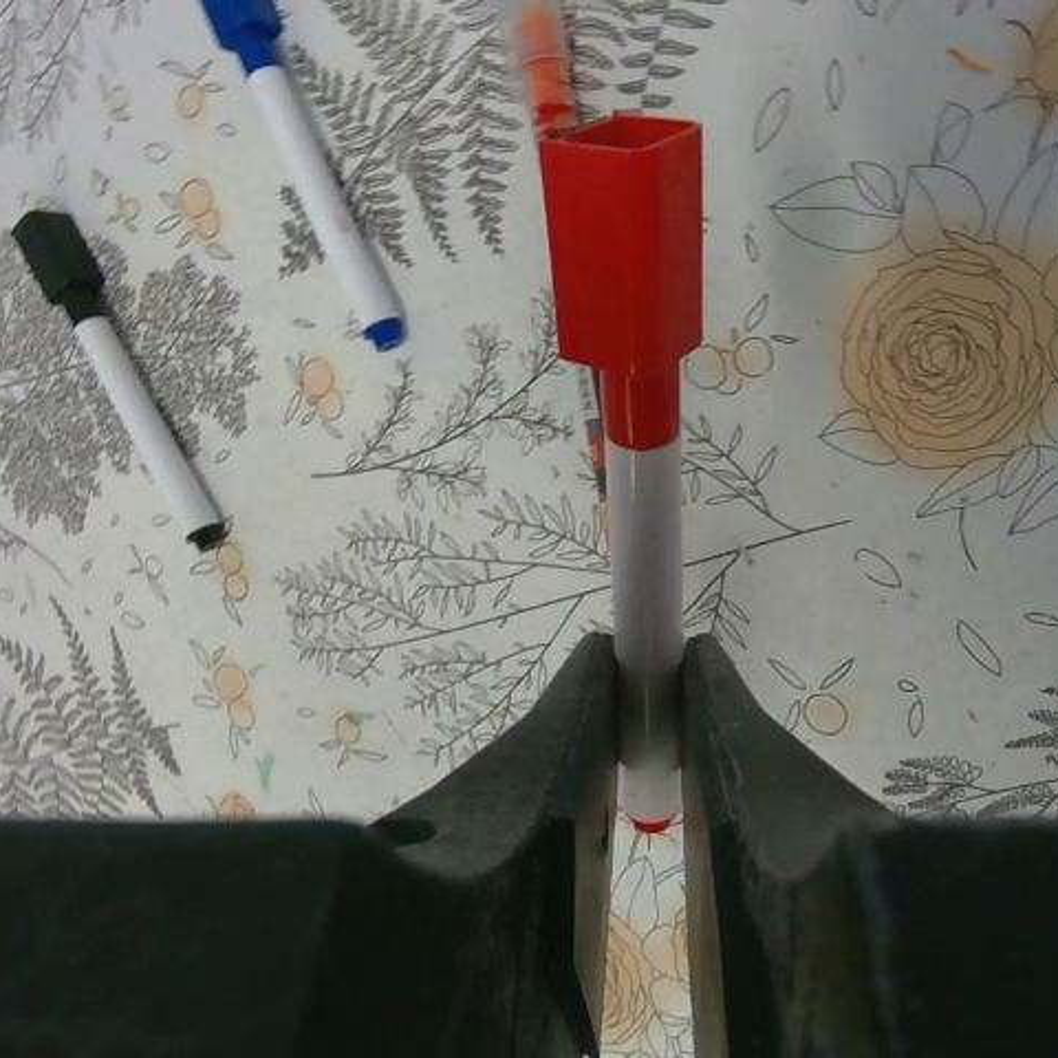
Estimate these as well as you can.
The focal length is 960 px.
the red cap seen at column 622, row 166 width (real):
1.5 cm
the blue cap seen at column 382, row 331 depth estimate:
22.2 cm
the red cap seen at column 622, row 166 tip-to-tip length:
3.5 cm
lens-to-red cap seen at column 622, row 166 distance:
9.1 cm
